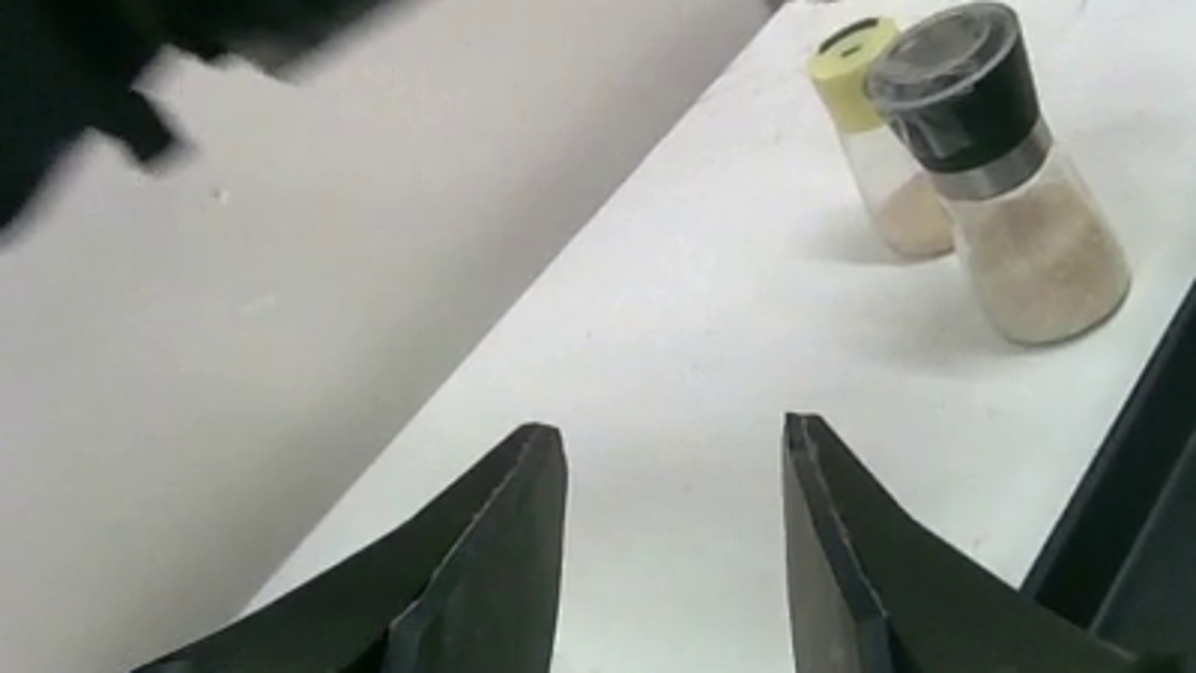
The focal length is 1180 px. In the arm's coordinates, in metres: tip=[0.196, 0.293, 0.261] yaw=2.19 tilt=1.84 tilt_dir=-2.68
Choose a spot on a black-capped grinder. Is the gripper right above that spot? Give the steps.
Black-capped grinder: at (1003, 177)
Spot straight below the gripper: below the picture
Error right in the picture ≈ 0.045 m
Error up in the picture ≈ 0.282 m
Picture right, in the arm's axes = (cos(yaw), sin(yaw)) = (cos(2.19), sin(2.19)) = (-0.580, 0.814)
Picture up, in the arm's axes = (-sin(yaw), cos(yaw)) = (-0.814, -0.580)
Move = error right * picture right + error up * picture up = 0.045 * (-0.580, 0.814) + 0.282 * (-0.814, -0.580) = (-0.256, -0.127) m
New position = tip + move = (0.196, 0.293) + (-0.256, -0.127) = (-0.060, 0.166) m
Distance to move = sqrt((-0.256)^2 + (-0.127)^2) = 0.286 m
Lined up (within 0.02 m)? 0.286 >= 0.02, so no
